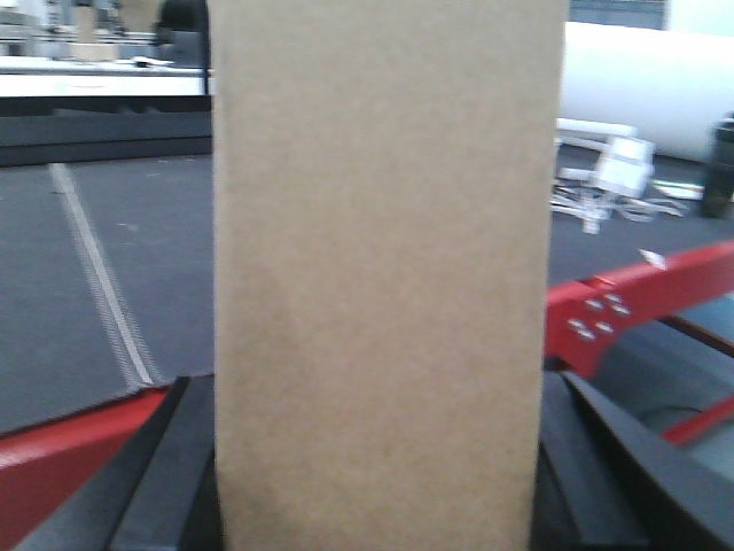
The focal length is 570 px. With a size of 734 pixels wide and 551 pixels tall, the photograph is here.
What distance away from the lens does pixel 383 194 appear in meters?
0.084

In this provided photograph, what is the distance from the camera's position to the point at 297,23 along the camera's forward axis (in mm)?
80

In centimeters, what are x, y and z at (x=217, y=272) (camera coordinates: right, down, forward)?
(-2.3, 0.2, 8.6)

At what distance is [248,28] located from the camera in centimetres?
8.0

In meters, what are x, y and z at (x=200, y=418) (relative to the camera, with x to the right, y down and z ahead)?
(-0.028, 0.026, 0.094)

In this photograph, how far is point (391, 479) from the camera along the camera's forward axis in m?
0.088

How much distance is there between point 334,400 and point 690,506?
0.156 ft

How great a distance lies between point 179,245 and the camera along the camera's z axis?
836 mm

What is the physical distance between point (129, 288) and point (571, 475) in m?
0.705

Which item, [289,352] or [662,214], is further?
[662,214]

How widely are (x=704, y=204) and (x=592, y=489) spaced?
4.475 feet

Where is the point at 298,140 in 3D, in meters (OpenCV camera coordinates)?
(-0.010, -0.017, 0.083)

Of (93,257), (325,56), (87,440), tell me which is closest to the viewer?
(325,56)

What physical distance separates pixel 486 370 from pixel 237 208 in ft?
0.147

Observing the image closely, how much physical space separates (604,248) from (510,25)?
0.953 metres

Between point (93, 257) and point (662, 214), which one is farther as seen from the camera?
point (662, 214)

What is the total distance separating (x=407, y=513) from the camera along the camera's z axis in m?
0.090

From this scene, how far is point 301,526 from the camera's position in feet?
0.290

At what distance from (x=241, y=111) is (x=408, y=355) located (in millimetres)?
44

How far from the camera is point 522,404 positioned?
0.088m

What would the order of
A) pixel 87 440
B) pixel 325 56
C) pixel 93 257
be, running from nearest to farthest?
pixel 325 56, pixel 87 440, pixel 93 257

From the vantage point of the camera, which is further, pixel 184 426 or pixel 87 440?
pixel 87 440

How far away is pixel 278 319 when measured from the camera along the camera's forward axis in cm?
8.4
